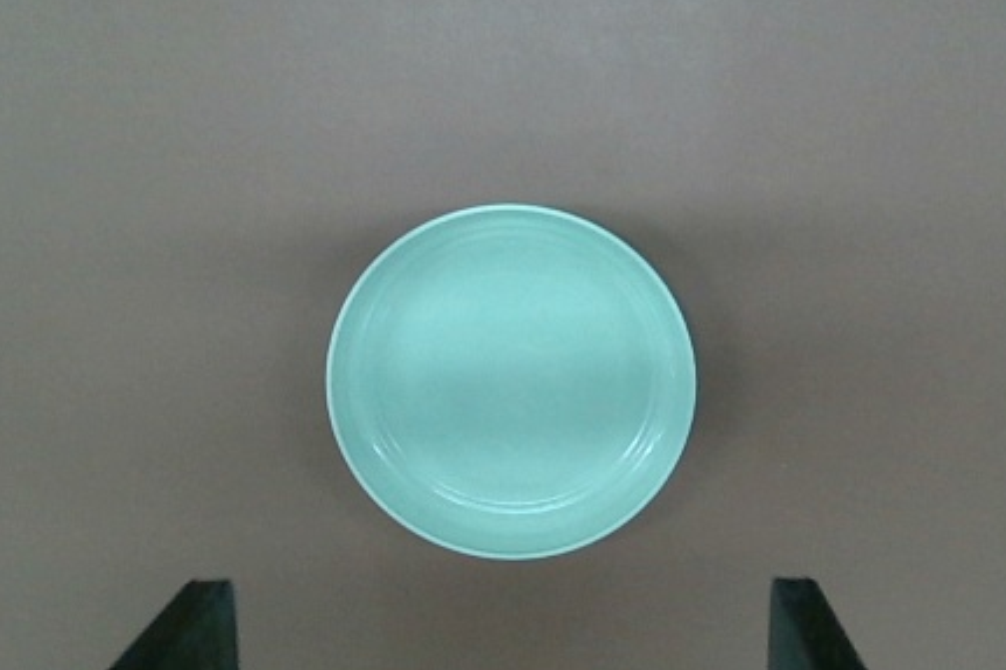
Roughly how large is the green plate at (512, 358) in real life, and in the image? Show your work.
Physical span ~ 19.6 cm
Edges: (327, 381), (694, 381)
Apparent span = 694 - 327 = 367 px
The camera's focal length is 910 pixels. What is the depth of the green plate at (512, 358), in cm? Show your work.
Depth = focal length * physical span / apparent span = 910 * 19.6 / 367 = 48.6 cm
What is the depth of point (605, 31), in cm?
47.8
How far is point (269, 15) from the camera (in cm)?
47.6
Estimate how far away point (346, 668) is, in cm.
54.1
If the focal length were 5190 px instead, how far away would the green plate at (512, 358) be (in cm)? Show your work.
Depth = focal length * physical span / apparent span = 5190 * 19.6 / 367 = 277.2 cm
